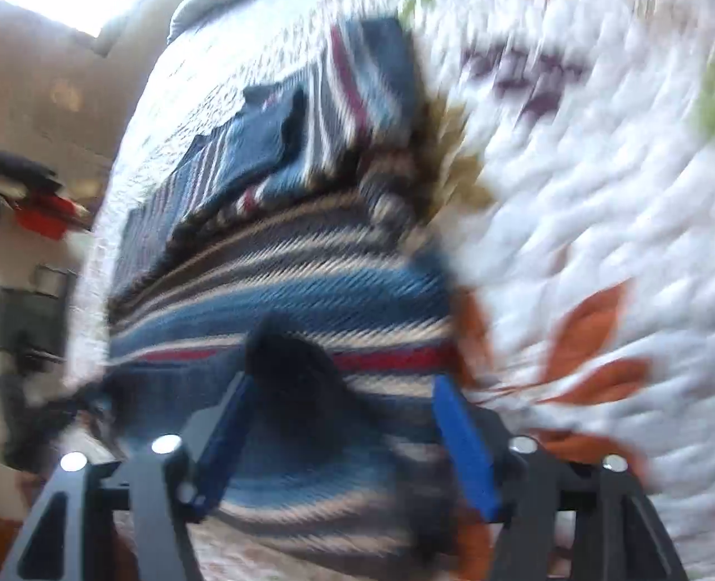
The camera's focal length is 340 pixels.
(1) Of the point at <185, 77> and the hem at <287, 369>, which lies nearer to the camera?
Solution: The hem at <287, 369> is nearer the lens.
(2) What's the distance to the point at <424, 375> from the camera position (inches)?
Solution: 5.6 in from the camera.
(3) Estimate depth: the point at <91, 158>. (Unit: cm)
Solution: 205.3 cm, roughly.
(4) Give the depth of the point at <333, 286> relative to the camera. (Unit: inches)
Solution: About 7.3 in.
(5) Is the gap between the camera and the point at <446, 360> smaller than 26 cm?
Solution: Yes
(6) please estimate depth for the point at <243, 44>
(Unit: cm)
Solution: Somewhere near 54.4 cm.
